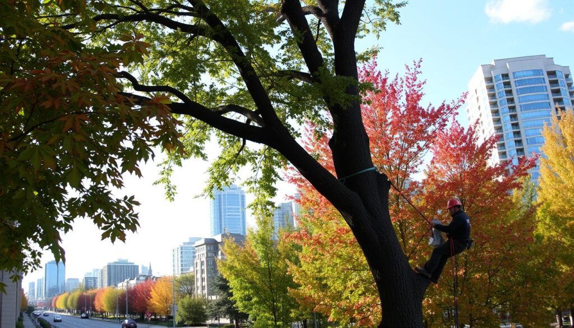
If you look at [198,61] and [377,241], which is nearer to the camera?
[377,241]

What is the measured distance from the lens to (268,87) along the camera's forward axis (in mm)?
7578

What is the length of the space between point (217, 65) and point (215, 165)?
1.99 m

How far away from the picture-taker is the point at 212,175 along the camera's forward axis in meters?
8.84

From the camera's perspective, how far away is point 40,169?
3582 mm

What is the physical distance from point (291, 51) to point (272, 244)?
1597 cm

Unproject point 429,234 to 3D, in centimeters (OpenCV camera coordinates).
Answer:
(348, 172, 1091)

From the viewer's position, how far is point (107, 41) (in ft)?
25.3

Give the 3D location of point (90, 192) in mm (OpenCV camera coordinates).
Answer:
(-1606, 234, 3656)

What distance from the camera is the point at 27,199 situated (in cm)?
307

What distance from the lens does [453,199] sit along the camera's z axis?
5926mm

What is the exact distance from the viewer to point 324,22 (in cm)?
683

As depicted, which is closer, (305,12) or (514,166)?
(305,12)

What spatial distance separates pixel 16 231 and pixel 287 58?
16.0 ft

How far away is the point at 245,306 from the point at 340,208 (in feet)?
62.9

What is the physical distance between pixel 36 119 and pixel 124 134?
643 mm

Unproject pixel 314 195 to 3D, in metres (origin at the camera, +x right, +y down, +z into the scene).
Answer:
(0.72, 0.84, 11.92)

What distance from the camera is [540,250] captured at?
12.5m

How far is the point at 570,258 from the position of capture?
16.7 m

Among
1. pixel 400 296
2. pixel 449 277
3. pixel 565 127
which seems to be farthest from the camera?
pixel 565 127

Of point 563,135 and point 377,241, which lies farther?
point 563,135

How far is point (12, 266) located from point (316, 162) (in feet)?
11.3

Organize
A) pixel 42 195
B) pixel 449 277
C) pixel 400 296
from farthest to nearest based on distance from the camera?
pixel 449 277, pixel 400 296, pixel 42 195
